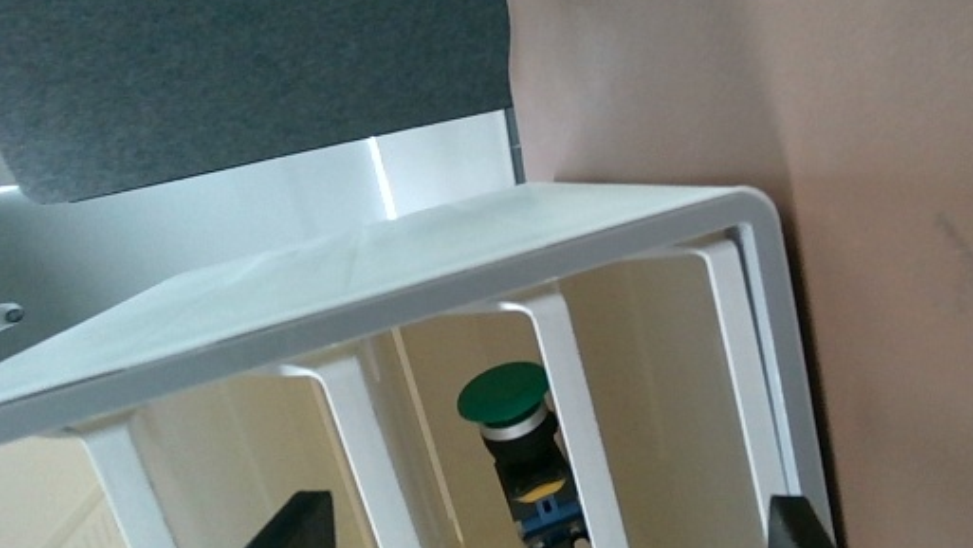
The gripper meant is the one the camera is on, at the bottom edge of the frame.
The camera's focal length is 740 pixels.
Going 6.5 cm along the direction the fingers point: short of the green button at x=505, y=402 still? (yes/no)
yes
Based on this wrist cam shot, is the green button at x=505, y=402 left of where the TCP is now? (yes/no)
yes
